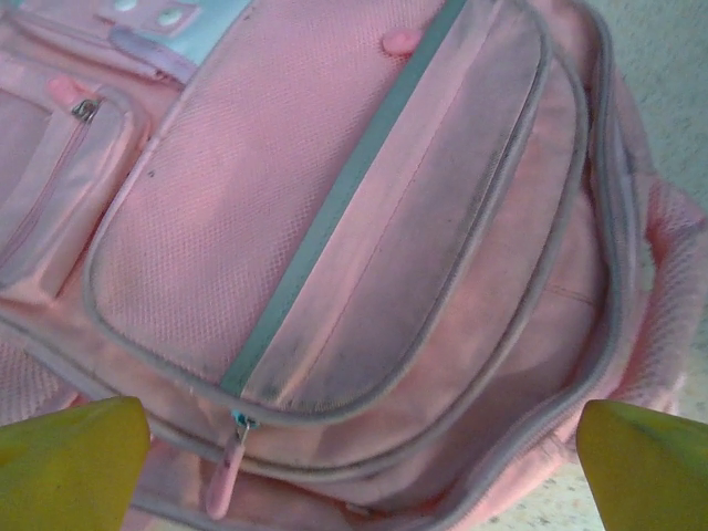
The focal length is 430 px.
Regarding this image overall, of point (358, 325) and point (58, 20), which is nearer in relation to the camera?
point (358, 325)

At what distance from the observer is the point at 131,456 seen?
0.289 feet

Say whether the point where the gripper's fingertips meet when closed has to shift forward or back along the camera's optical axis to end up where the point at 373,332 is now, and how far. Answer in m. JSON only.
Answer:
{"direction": "forward", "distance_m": 0.066}

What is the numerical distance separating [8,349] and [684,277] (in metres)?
0.297

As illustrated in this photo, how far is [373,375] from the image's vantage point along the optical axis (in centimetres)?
15.5

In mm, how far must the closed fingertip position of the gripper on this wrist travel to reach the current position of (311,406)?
64

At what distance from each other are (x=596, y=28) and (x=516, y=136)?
0.104 metres

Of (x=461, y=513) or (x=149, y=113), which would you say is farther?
(x=149, y=113)

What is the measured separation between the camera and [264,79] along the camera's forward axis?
0.666 ft

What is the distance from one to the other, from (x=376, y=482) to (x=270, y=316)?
3.16 inches

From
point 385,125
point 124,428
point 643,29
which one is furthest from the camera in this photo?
point 643,29

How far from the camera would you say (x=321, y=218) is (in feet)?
0.562

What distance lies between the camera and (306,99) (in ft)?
0.649

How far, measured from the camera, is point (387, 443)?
16.7 cm

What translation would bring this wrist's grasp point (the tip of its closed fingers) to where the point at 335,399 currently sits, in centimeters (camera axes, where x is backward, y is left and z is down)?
(-6.0, 0.8, 1.4)

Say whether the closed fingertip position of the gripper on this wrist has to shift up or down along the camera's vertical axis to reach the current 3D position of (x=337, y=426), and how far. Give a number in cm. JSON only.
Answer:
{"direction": "down", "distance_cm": 2.9}

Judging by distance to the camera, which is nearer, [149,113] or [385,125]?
[385,125]

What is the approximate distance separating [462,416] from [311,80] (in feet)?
0.540

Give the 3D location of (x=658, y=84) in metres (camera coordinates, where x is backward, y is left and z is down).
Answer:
(-0.282, -0.202, -0.119)

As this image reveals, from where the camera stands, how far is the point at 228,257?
17.1 centimetres

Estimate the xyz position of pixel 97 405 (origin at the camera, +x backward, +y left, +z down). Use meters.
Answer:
(-0.085, 0.051, 0.028)

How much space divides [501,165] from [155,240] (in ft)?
0.478

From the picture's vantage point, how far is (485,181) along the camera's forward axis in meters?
0.170

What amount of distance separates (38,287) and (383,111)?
17.2 cm

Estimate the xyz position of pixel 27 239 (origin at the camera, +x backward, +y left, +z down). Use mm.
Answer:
(-203, 156, -12)

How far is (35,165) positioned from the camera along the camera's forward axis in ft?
0.721

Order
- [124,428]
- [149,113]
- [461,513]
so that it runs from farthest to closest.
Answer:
[149,113] → [461,513] → [124,428]
